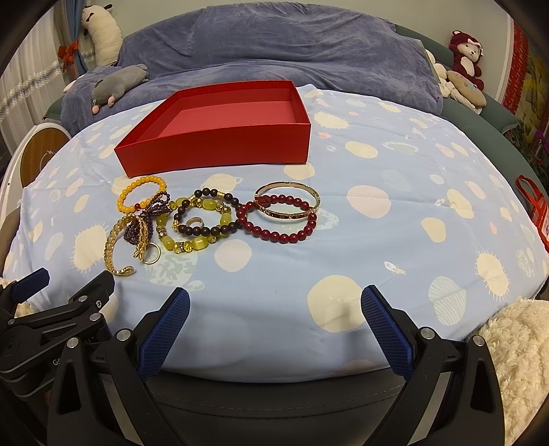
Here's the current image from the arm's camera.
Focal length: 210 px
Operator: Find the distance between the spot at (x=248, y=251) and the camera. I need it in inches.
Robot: 6.6 inches
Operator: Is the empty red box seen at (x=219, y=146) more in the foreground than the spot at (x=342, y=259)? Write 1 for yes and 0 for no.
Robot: 0
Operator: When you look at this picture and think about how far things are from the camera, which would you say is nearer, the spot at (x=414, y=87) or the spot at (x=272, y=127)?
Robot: the spot at (x=272, y=127)
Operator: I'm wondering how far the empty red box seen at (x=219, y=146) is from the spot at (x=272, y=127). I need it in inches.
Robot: 2.4 inches
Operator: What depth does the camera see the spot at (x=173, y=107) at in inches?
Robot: 13.2 inches
